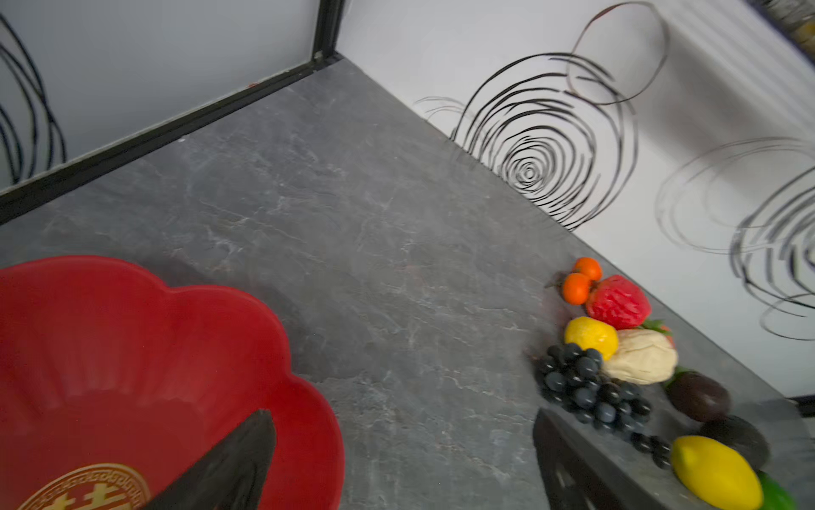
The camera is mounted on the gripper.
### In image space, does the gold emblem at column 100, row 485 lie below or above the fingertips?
below

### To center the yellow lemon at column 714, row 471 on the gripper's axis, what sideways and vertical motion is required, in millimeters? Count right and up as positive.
[+347, -255]

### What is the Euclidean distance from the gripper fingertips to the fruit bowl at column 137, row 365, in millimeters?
195

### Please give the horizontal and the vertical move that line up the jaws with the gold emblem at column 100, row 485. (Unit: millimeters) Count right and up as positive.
[-171, -90]

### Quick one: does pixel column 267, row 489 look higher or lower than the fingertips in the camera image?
lower

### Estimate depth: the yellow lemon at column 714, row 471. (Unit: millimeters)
318

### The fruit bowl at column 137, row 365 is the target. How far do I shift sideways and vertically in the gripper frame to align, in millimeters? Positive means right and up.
[-173, -53]

